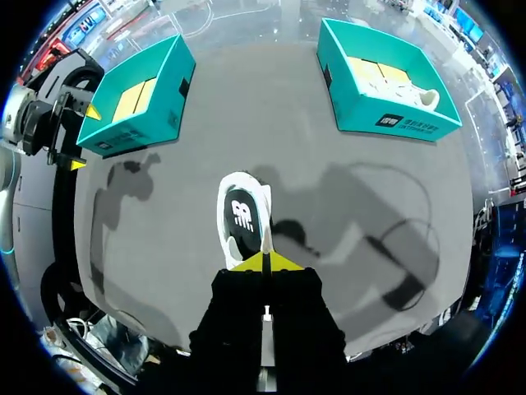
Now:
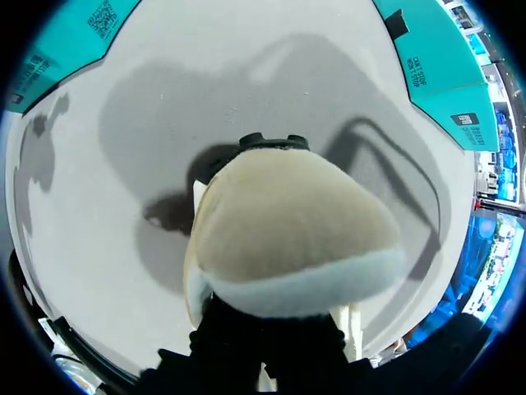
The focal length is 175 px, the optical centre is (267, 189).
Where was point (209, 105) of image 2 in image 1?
[230, 163]
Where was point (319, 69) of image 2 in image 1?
[272, 137]
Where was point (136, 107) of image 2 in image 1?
[201, 164]
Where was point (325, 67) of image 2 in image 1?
[275, 135]
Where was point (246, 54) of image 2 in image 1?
[241, 139]
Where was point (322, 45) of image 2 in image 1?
[274, 123]
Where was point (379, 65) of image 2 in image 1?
[311, 118]
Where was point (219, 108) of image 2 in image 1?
[233, 163]
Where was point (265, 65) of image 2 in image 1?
[249, 142]
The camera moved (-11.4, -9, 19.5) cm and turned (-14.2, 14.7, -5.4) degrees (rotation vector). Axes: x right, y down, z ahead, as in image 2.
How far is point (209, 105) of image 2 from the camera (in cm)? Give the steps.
Same point in image 1: (230, 163)
Lens distortion: too large to triangulate
Depth by eye ≈ 12.1 cm
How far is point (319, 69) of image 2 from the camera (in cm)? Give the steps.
Same point in image 1: (272, 137)
Lens distortion: too large to triangulate
Depth by eye ≈ 13.4 cm
